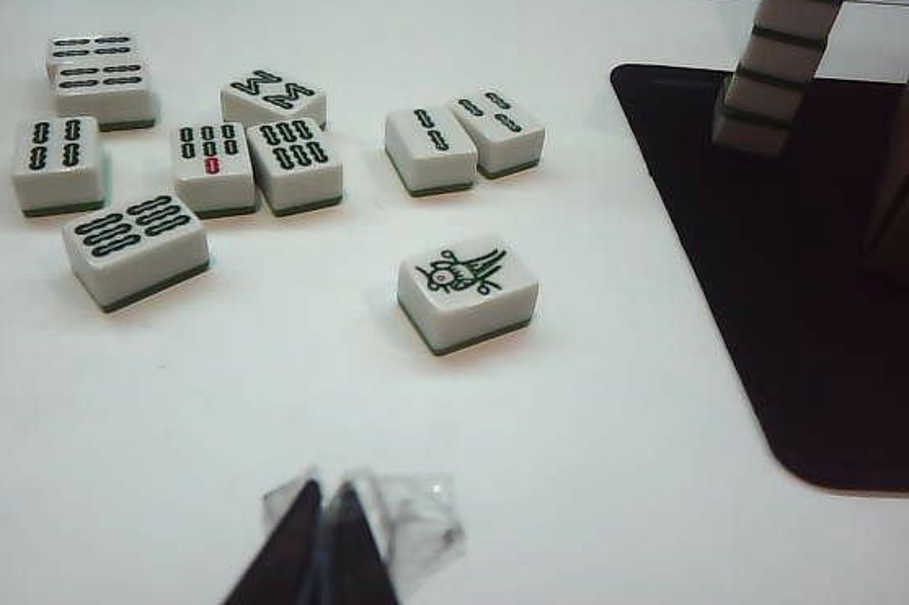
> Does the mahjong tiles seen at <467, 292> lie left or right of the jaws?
Right.
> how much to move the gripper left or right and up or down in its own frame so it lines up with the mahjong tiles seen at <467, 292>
Right: 3.2 cm, down: 7.3 cm.
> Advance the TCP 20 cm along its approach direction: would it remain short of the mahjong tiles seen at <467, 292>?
No.
